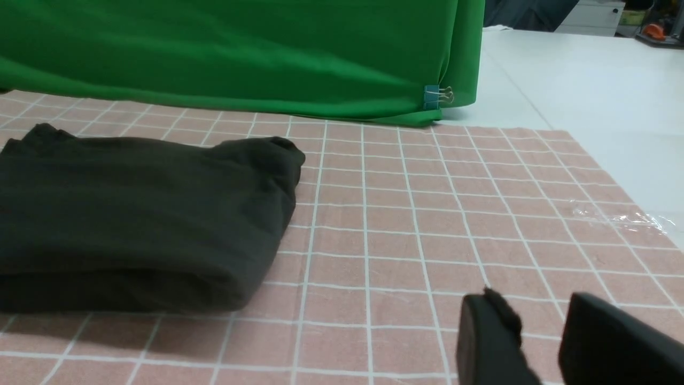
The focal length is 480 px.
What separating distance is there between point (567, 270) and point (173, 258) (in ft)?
1.020

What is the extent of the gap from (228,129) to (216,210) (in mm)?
249

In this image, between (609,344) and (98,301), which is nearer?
(609,344)

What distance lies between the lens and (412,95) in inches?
25.73

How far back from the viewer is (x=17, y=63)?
64.5 centimetres

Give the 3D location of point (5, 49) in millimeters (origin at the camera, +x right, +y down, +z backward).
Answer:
(-456, -199, -637)

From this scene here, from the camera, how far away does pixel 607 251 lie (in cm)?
43.7

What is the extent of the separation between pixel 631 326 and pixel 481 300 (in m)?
0.028

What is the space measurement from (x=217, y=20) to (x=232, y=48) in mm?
38

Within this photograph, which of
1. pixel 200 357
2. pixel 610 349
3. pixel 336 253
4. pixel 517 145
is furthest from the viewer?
pixel 517 145

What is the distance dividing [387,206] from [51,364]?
29.9cm

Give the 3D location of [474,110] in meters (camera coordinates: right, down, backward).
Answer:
(0.183, -0.135, -0.726)

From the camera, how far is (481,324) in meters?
0.093

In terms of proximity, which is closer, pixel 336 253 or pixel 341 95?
pixel 336 253

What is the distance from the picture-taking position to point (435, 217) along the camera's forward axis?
0.468 meters

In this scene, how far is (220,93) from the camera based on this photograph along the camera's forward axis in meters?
0.657

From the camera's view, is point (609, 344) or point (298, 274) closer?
point (609, 344)

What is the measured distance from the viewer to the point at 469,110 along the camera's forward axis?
2.377 ft

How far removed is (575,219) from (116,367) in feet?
1.362

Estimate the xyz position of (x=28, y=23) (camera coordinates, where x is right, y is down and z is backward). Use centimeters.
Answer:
(-41.3, -22.7, -61.8)

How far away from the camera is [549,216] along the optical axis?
48.1 centimetres

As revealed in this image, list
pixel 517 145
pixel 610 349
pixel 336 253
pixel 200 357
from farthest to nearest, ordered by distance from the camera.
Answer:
pixel 517 145 → pixel 336 253 → pixel 200 357 → pixel 610 349

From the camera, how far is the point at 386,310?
35.6cm
